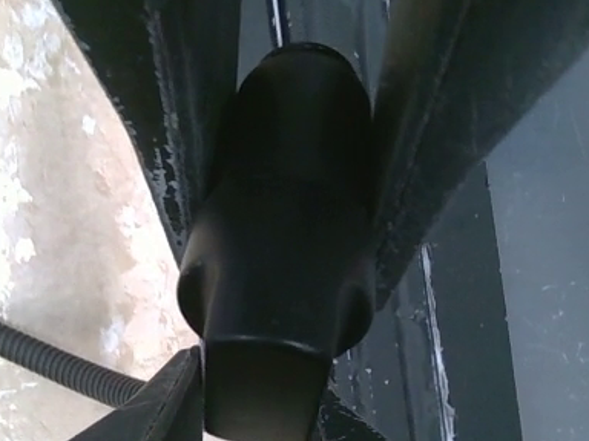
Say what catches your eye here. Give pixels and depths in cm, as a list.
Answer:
- dark shower handle (278,233): 7.3 cm

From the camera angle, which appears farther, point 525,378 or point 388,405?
point 525,378

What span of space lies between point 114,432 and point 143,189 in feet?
0.749

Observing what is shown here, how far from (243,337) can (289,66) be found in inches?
1.83

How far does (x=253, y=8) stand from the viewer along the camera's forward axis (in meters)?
0.343

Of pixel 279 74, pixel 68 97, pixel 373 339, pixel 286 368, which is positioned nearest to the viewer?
pixel 286 368

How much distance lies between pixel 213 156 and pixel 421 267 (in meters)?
0.272

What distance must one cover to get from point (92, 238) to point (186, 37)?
250 millimetres

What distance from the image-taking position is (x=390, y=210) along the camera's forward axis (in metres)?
0.081

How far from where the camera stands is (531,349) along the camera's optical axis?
350 millimetres

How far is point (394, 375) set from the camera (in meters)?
0.326

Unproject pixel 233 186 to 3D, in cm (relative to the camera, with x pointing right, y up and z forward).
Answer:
(-0.8, 0.4, 7.9)

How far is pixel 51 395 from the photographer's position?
0.278m

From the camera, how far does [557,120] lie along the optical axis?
0.381 metres

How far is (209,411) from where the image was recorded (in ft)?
0.256

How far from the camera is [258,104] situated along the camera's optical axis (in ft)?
0.291

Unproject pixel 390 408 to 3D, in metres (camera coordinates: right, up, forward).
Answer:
(0.053, -0.103, 0.323)

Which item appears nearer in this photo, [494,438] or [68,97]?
[68,97]
